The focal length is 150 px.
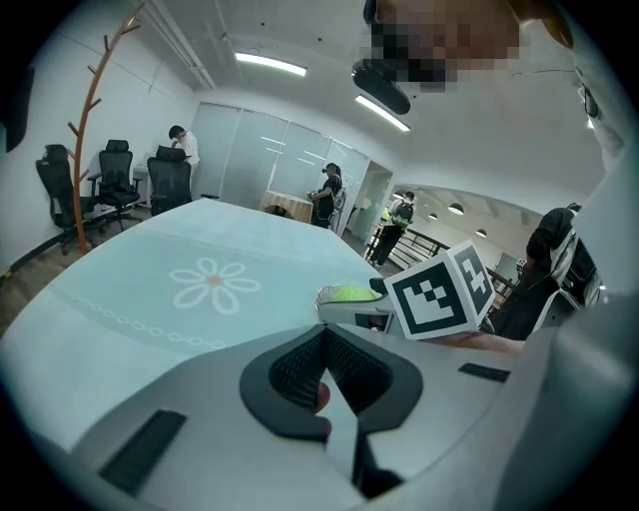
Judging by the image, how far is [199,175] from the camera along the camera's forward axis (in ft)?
8.039

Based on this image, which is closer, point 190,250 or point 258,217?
point 190,250

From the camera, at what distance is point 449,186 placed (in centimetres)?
243.1

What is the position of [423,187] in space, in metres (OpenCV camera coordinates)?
(2.521, -1.626, 3.081)

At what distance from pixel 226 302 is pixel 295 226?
0.595 m

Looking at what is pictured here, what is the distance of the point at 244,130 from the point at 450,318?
12.614 ft

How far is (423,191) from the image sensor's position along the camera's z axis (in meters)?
3.374

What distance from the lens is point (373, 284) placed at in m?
0.286

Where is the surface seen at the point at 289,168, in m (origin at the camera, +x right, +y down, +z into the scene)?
(-0.710, -1.895, 3.032)

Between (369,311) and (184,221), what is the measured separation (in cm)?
56.7

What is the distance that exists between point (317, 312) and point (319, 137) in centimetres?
382.4

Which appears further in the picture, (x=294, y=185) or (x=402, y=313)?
(x=294, y=185)

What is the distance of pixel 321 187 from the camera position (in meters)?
3.447

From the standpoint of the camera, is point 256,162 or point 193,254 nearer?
point 193,254

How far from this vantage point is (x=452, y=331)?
83mm

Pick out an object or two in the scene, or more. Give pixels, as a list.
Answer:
- cabbage [350,294]

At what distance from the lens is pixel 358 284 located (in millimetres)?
414

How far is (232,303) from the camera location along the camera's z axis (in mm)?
209
